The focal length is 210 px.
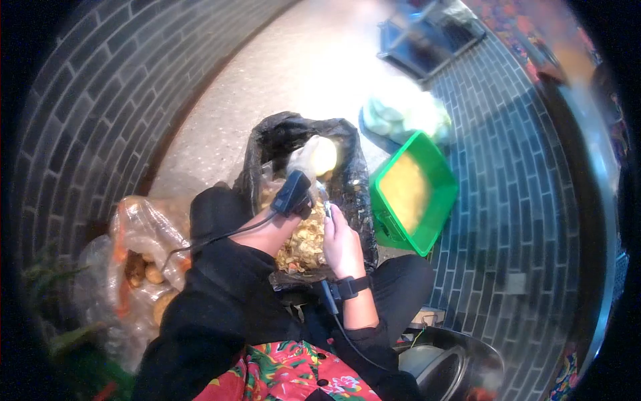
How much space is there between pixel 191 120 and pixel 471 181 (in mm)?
1438

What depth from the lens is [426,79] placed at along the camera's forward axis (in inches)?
50.64

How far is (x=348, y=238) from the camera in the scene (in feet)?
1.10

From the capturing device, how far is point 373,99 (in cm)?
104.3

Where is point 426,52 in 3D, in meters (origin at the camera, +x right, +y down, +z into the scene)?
(0.898, -1.304, 1.248)

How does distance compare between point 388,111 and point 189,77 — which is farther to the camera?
point 388,111

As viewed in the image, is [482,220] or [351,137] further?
[482,220]

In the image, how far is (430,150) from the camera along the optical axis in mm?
913

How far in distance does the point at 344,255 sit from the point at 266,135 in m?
0.43

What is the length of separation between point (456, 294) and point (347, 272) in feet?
2.56

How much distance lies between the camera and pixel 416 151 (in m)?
0.95

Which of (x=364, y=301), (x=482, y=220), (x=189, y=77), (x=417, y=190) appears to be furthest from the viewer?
(x=417, y=190)

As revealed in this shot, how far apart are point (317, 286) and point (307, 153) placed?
235mm

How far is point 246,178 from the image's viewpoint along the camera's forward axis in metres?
0.54

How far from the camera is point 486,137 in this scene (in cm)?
80.5

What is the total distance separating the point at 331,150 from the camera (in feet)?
1.32

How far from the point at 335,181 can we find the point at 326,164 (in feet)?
1.39

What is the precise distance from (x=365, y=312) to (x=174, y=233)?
453 mm

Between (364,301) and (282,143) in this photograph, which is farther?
(282,143)

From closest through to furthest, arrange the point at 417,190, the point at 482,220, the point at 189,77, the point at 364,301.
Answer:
1. the point at 364,301
2. the point at 189,77
3. the point at 482,220
4. the point at 417,190

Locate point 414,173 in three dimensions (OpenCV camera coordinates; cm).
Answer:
(47.6, -15.8, 99.3)

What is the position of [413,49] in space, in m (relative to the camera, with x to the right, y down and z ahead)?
(0.777, -1.329, 1.268)

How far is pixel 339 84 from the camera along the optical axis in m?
1.07
